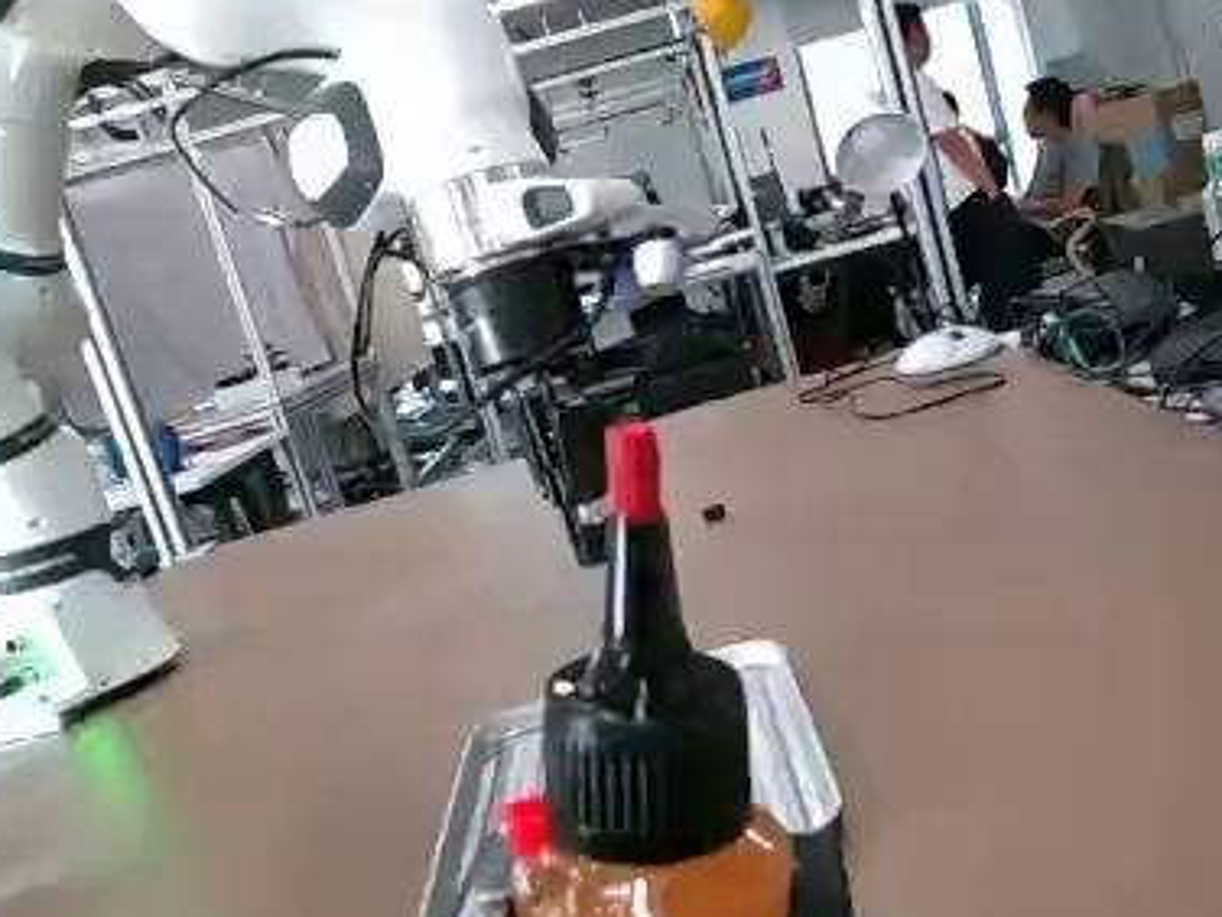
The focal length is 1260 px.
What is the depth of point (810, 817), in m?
0.568
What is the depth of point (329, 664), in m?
1.048
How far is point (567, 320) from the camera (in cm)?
69.7
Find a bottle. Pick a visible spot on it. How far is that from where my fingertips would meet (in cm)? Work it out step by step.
Where the fingertips would meet: at (670, 885), depth: about 15.6 cm
Bottle: at (651, 895), depth: about 12.2 cm
Forward = object depth - fingertip depth = 12.2 - 15.6 = -3.4 cm
Right of the fingertips: about 0.0 cm
Down from the fingertips: about -1.1 cm
Total distance = sqrt(forward^2 + right^2 + down^2) = sqrt((-3.4)^2 + 0.0^2 + (-1.1)^2) = 3.6 cm
